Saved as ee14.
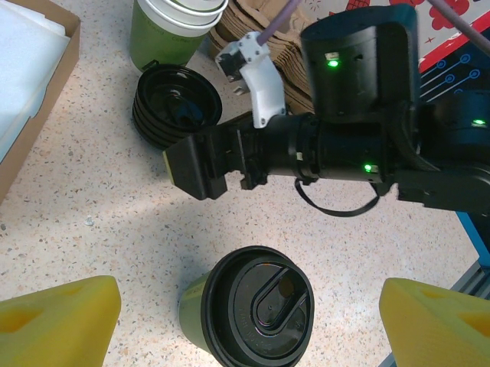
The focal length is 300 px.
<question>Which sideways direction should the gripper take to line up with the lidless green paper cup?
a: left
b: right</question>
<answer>a</answer>
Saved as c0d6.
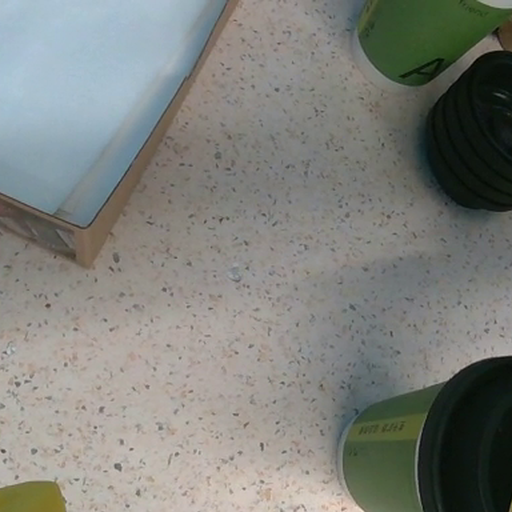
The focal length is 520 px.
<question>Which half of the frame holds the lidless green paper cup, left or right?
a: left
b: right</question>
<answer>b</answer>
